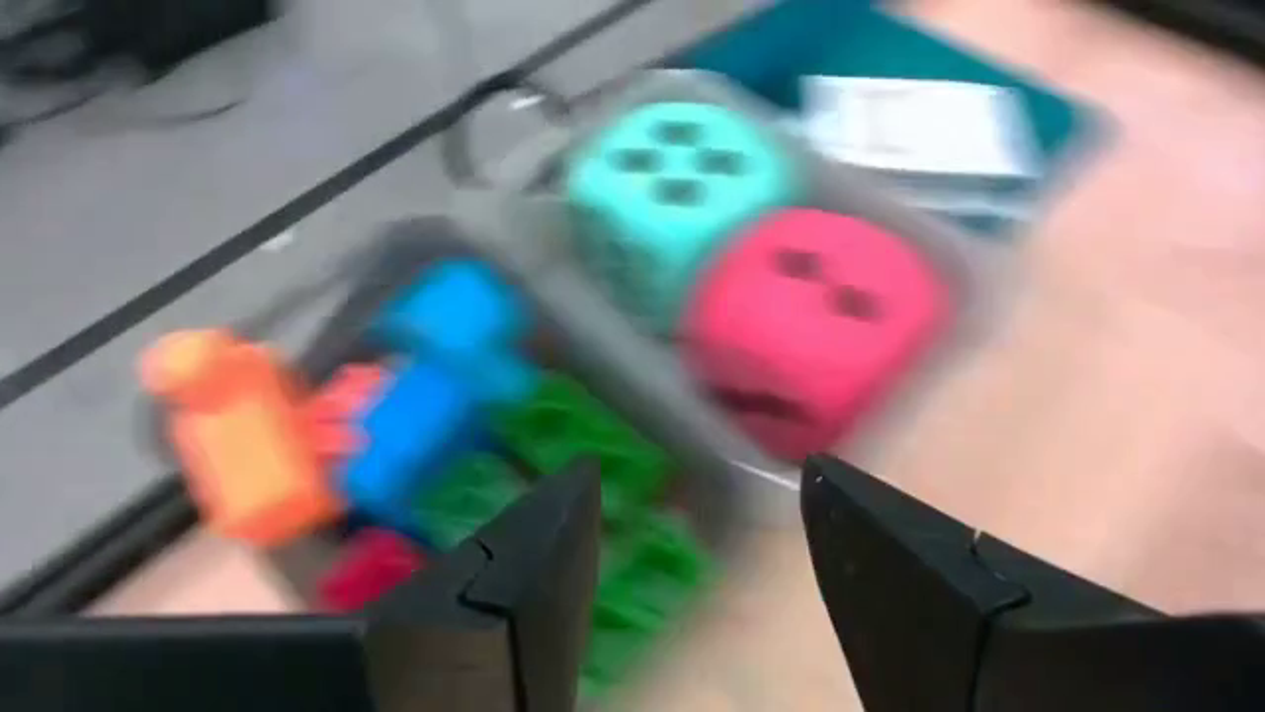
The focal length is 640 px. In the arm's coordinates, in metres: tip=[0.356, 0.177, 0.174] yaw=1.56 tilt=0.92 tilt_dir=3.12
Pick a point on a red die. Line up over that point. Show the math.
Red die: pixel (815, 315)
Where the gripper would land: (667, 614)
Gap right in the image ≈ 0.057 m
Gap up in the image ≈ 0.102 m
Image right, in the arm's axes = (cos(yaw), sin(yaw)) = (cos(1.56), sin(1.56)) = (0.011, 1.000)
Image up, in the arm's axes = (-sin(yaw), cos(yaw)) = (-1.000, 0.011)
Move = gap right × image right + gap up × image up = 0.057 × (0.011, 1.000) + 0.102 × (-1.000, 0.011) = (-0.101, 0.058) m
New position = tip + move = (0.356, 0.177) + (-0.101, 0.058) = (0.255, 0.235) m
Length of the move = √((-0.101)² + 0.058²) = 0.116 m
Lined up before moving (within 0.02 m)? 0.116 ≥ 0.02, so no
